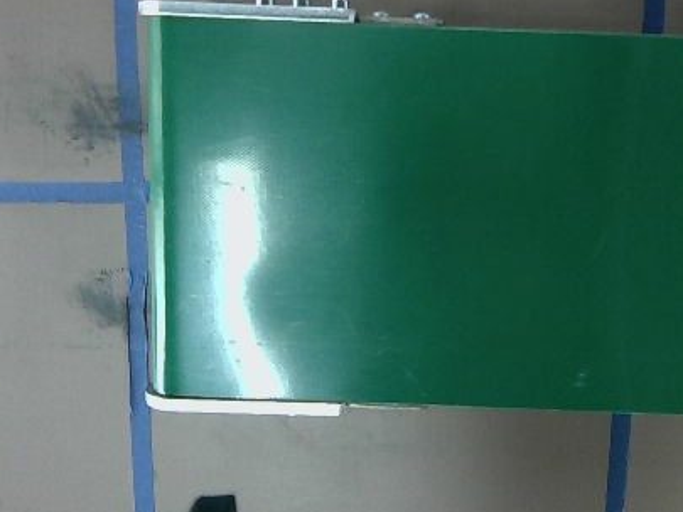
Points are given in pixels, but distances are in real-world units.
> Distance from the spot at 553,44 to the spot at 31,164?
0.251 m
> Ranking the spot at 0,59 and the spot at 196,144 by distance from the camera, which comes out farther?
The spot at 0,59
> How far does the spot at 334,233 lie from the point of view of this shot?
0.308 m
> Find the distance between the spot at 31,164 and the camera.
0.386 m
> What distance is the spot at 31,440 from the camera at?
0.416 m
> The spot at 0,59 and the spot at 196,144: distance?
0.135 m
